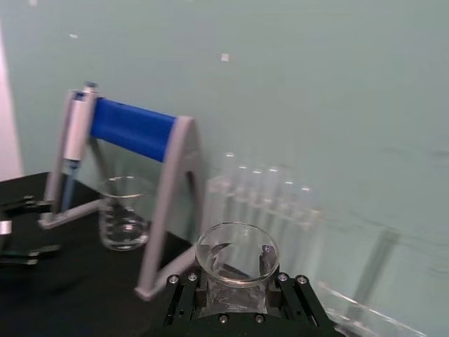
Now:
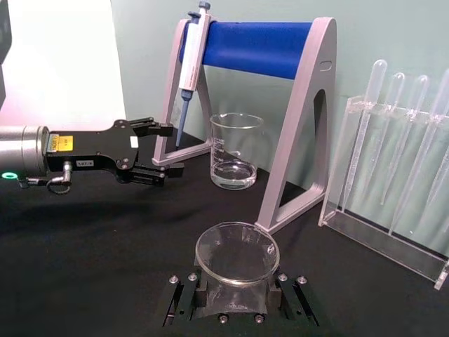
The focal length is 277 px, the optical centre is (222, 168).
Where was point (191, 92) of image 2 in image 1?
[77, 161]
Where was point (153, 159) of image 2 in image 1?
[41, 222]
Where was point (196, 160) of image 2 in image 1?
[87, 220]
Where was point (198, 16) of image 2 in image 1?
[84, 94]
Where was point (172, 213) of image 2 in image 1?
[54, 285]
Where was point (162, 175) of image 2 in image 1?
[34, 261]
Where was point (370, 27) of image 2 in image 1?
[228, 119]
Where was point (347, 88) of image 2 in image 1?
[217, 162]
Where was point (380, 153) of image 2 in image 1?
[243, 218]
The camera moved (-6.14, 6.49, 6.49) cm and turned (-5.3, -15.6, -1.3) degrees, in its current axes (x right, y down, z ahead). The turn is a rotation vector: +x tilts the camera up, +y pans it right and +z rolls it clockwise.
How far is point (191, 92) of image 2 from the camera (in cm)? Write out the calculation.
In image 1: (77, 161)
Lens distortion: small
Corrected for the turn = (77, 161) rotated by (5.3, 15.6, 1.3) degrees = (163, 135)
Disparity in y = 135 - 92 = 43 px
Pixels from centre = 135 - 168 = -33 px
Depth = (focal length * move down - pixels from centre * move ahead) / disparity = (277 * 6.49 - (-33) * 6.49) / 43 = (1797.73 - (-214.17)) / 43 = 2011.9 / 43 = 46.8 cm
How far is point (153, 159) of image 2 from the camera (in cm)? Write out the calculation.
In image 1: (41, 222)
Lens distortion: small
Corrected for the turn = (41, 222) rotated by (5.3, 15.6, 1.3) degrees = (135, 188)
Disparity in y = 188 - 159 = 29 px
Pixels from centre = 188 - 168 = 20 px
Depth = (focal length * move down - pixels from centre * move ahead) / disparity = (277 * 6.49 - 20 * 6.49) / 29 = (1797.73 - 129.8) / 29 = 1667.93 / 29 = 57.5 cm
